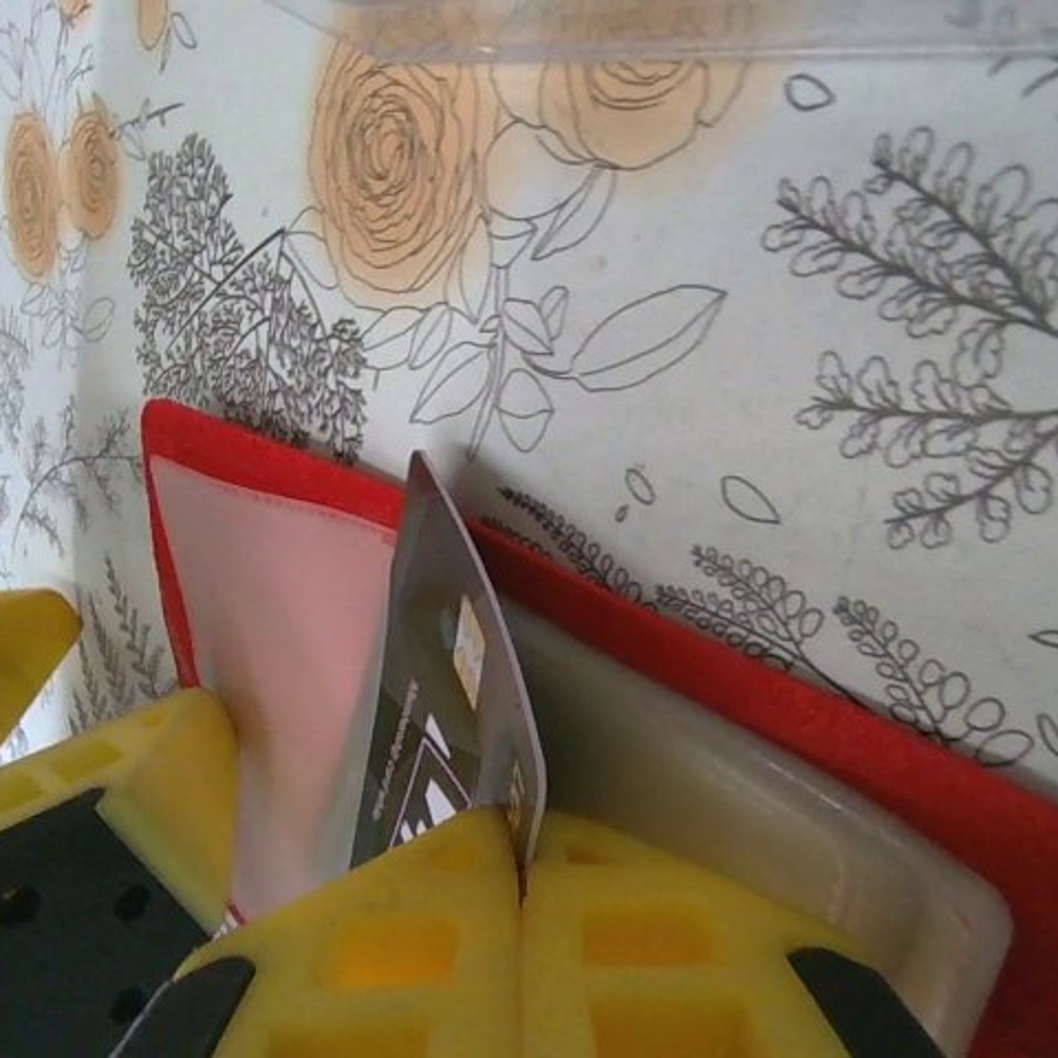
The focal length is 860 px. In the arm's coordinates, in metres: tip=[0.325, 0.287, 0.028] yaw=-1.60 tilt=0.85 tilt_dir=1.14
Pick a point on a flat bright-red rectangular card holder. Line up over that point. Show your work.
Flat bright-red rectangular card holder: at (1032, 847)
Spot straight below the gripper: (584, 823)
Offset right in the image ≈ 0.046 m
Offset up in the image ≈ 0.013 m, ignoring height (the point only appears below the landing spot because of the viewpoint)
Image right, in the arm's axes = (cos(yaw), sin(yaw)) = (cos(-1.60), sin(-1.60)) = (-0.029, -1.000)
Image up, in the arm's axes = (-sin(yaw), cos(yaw)) = (1.000, -0.029)
Move = offset right × image right + offset up × image up = 0.046 × (-0.029, -1.000) + 0.013 × (1.000, -0.029) = (0.012, -0.046) m
Target = tip + move = (0.325, 0.287) + (0.012, -0.046) = (0.337, 0.241) m
Length of the move = √(0.012² + (-0.046)²) = 0.048 m
Lined up before the move (within 0.02 m)? 0.048 ≥ 0.02, so no
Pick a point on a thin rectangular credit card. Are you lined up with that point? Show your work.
Thin rectangular credit card: at (448, 686)
Spot straight below the gripper: (584, 823)
Offset right in the image ≈ -0.020 m
Offset up in the image ≈ 0.013 m
Image right, in the arm's axes = (cos(yaw), sin(yaw)) = (cos(-1.60), sin(-1.60)) = (-0.029, -1.000)
Image up, in the arm's axes = (-sin(yaw), cos(yaw)) = (1.000, -0.029)
Move = offset right × image right + offset up × image up = -0.020 × (-0.029, -1.000) + 0.013 × (1.000, -0.029) = (0.014, 0.020) m
Target = tip + move = (0.325, 0.287) + (0.014, 0.020) = (0.339, 0.307) m
Length of the move = √(0.014² + 0.020²) = 0.024 m
Lined up (within 0.02 m)? 0.024 ≥ 0.02, so no
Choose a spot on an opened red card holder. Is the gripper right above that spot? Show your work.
Opened red card holder: at (1054, 884)
Spot straight below the gripper: (584, 823)
Offset right in the image ≈ 0.047 m
Offset up in the image ≈ 0.010 m, ignoring height (the point only appears below the landing spot because of the viewpoint)
Image right, in the arm's axes = (cos(yaw), sin(yaw)) = (cos(-1.60), sin(-1.60)) = (-0.029, -1.000)
Image up, in the arm's axes = (-sin(yaw), cos(yaw)) = (1.000, -0.029)
Move = offset right × image right + offset up × image up = 0.047 × (-0.029, -1.000) + 0.010 × (1.000, -0.029) = (0.009, -0.047) m
Target = tip + move = (0.325, 0.287) + (0.009, -0.047) = (0.334, 0.240) m
Length of the move = √(0.009² + (-0.047)²) = 0.048 m
Lined up (within 0.02 m)? 0.048 ≥ 0.02, so no
